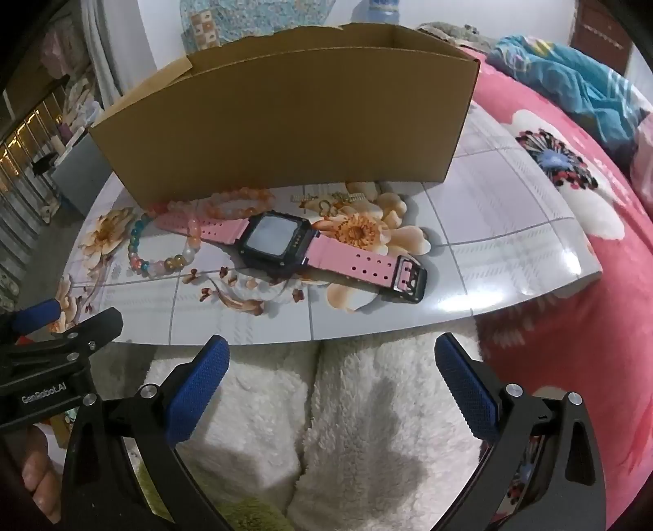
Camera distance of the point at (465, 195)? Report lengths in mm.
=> 157
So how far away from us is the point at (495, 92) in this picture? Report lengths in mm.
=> 252
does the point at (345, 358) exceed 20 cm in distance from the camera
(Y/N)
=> N
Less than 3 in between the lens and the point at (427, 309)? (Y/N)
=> N
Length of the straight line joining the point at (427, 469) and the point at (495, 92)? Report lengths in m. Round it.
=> 0.45
